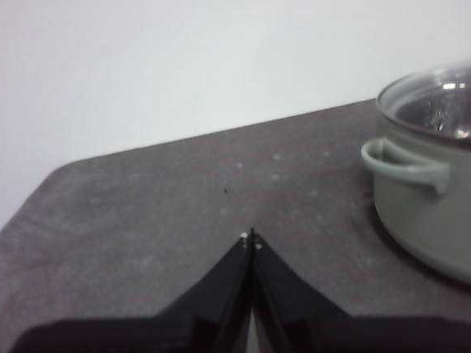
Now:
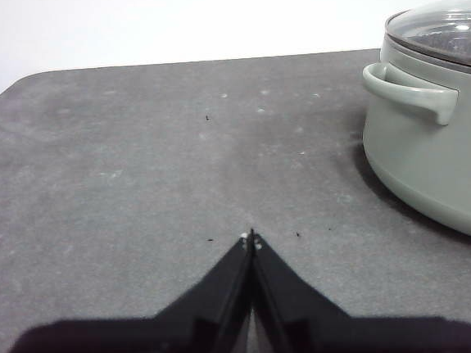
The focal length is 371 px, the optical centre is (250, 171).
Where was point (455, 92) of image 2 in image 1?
[448, 167]
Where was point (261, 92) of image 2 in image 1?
[274, 157]
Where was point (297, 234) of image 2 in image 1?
hidden
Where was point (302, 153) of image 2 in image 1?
[319, 218]
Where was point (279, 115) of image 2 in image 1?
[293, 180]
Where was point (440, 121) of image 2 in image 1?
[438, 192]
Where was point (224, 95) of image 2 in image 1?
[240, 165]
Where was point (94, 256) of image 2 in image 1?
hidden
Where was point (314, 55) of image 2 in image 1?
[319, 112]
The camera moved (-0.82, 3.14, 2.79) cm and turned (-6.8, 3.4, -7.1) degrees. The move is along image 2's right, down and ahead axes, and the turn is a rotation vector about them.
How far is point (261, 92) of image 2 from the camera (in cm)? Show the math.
Match in image 1: (274, 157)
Lens distortion: small
Without the rotation = (274, 157) rotated by (6.8, -3.4, 7.1) degrees = (256, 114)
Shift in y = 114 - 92 = 22 px
Pixels from centre = 114 - 171 = -57 px
Depth = (focal length · move down - pixels from centre · move ahead) / shift = (371 · 3.14 - (-57) · 2.79) / 22 = (1164.94 - (-159.03)) / 22 = 1323.97 / 22 = 60.2 cm
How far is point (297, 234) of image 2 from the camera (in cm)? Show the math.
Match in image 1: hidden, so can't triangulate
Depth by eye ≈ 31.1 cm
